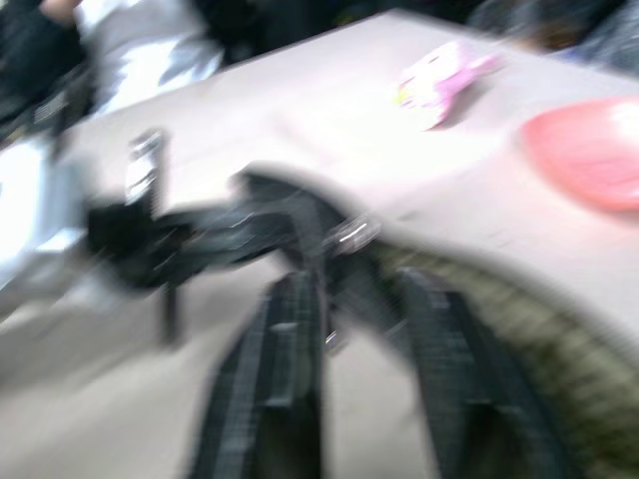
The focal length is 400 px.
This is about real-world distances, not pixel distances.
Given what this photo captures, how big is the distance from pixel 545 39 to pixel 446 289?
3.617 feet

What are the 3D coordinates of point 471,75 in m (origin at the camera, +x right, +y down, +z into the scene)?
(0.185, -0.193, 0.453)

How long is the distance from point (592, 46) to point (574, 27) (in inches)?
2.57

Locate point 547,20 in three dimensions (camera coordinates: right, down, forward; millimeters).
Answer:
(559, -525, 921)

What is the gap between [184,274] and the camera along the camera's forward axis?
0.710 ft

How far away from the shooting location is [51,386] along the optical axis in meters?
0.271

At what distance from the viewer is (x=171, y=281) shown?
219mm

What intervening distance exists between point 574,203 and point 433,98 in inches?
6.89

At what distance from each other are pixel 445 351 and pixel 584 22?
1173 mm

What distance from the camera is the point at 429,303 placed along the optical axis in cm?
7.7

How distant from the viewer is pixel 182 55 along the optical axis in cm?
97.3

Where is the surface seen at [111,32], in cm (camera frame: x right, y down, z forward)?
(-47.3, -48.9, 91.0)

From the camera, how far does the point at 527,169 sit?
371 mm

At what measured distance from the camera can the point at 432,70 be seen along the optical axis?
1.435 feet

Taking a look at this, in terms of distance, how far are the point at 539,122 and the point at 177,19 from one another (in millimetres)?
902

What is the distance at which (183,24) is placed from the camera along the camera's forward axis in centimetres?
95.9

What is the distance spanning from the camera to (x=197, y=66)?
39.04 inches

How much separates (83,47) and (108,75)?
0.079 m
